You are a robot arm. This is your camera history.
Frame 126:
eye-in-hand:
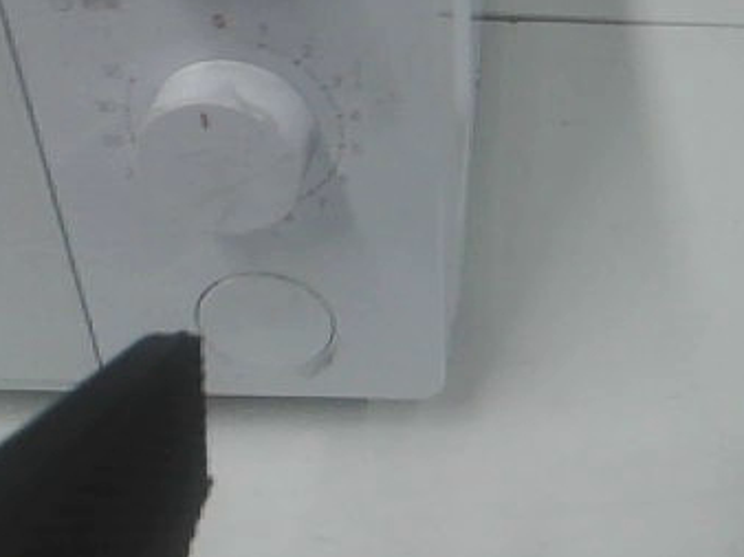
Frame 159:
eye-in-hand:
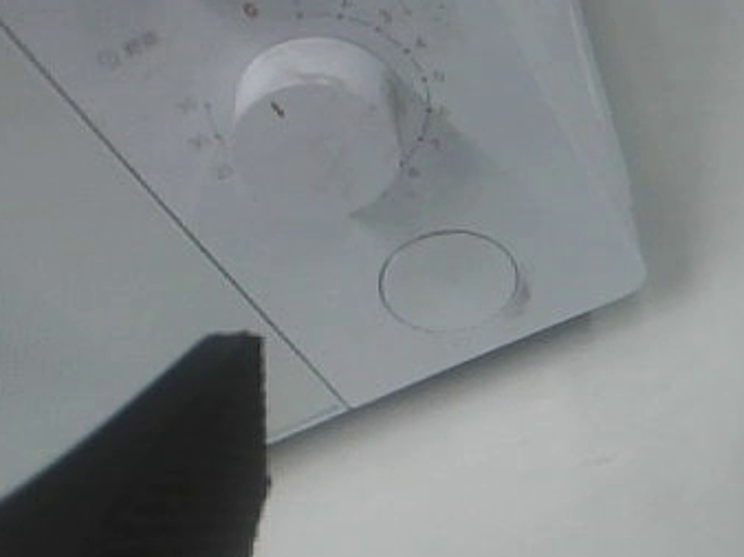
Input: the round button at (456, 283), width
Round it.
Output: Approx. 4cm
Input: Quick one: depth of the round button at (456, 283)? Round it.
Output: Approx. 28cm
